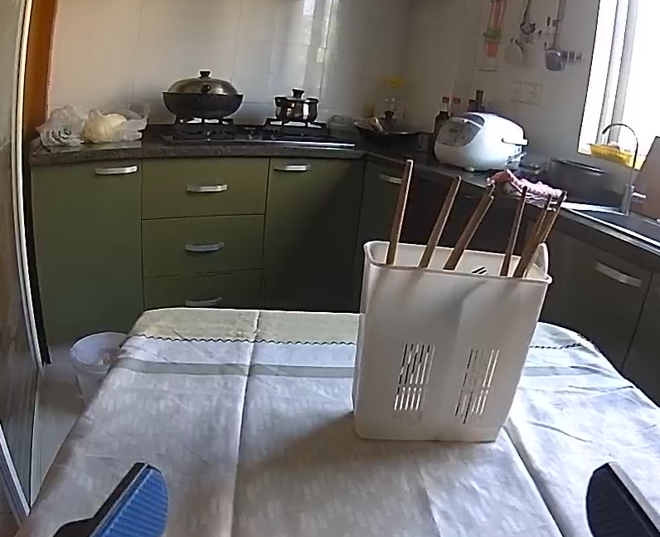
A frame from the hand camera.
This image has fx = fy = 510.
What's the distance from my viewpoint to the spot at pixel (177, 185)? 175.1 cm
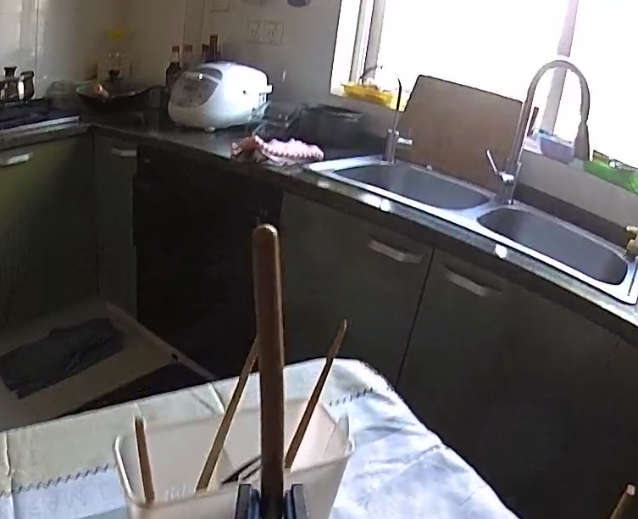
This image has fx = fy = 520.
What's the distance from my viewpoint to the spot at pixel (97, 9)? 205.2 cm
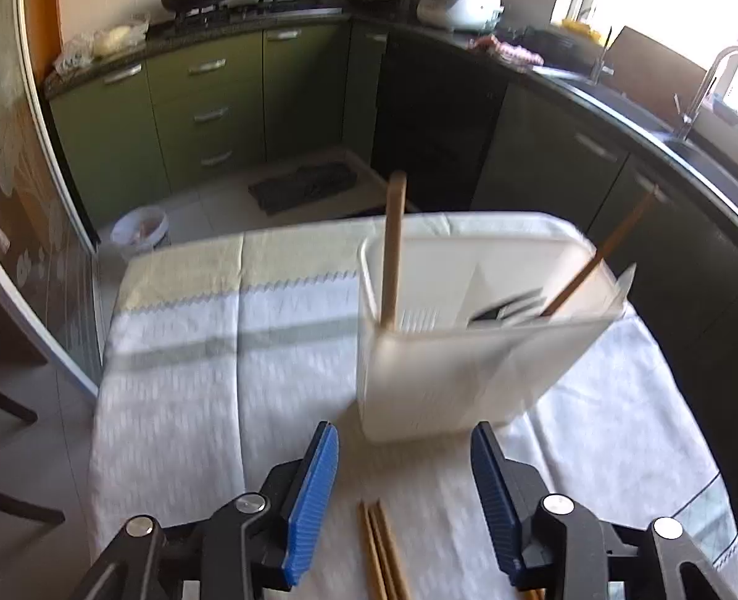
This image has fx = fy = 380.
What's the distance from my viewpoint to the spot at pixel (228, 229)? 150.9 cm
